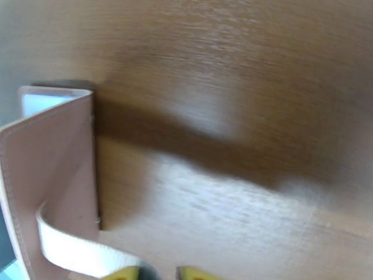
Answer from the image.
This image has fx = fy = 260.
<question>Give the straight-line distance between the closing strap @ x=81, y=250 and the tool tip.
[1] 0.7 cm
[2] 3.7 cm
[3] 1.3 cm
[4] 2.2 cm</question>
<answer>[2]</answer>
